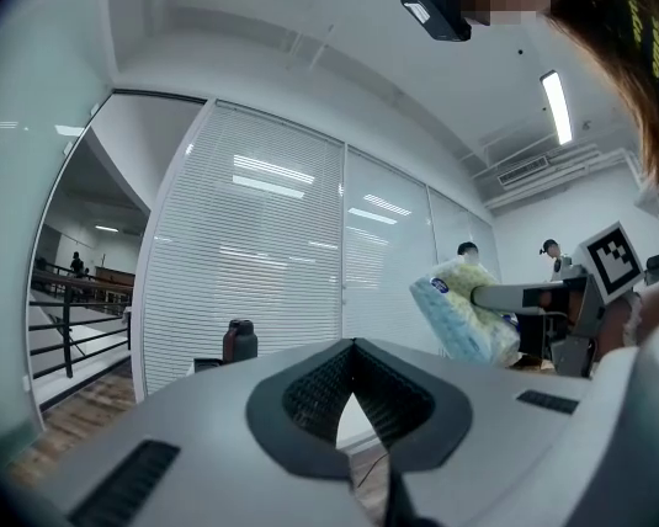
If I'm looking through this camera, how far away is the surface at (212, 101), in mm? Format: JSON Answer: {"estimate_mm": 935}
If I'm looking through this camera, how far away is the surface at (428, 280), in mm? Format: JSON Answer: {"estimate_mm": 202}
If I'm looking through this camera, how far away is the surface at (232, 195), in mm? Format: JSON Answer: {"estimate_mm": 993}
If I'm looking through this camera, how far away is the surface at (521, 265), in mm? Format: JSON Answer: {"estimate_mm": 2347}
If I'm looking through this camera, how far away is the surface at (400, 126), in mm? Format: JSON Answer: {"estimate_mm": 1898}
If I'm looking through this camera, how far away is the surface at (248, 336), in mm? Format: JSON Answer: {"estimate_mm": 662}
